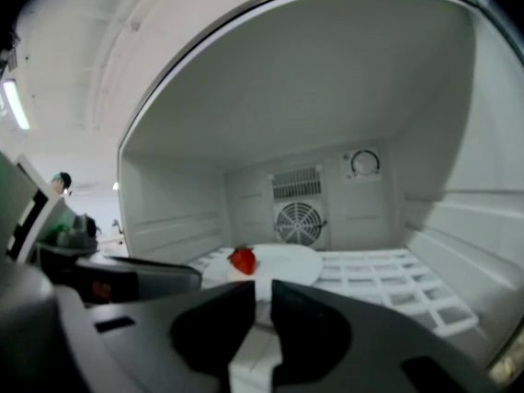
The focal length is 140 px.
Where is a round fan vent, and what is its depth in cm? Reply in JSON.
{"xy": [300, 223], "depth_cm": 23.5}
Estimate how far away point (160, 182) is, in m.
0.190
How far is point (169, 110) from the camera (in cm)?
9.5
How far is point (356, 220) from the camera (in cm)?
20.3
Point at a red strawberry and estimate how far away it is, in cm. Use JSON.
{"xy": [243, 259], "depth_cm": 16.0}
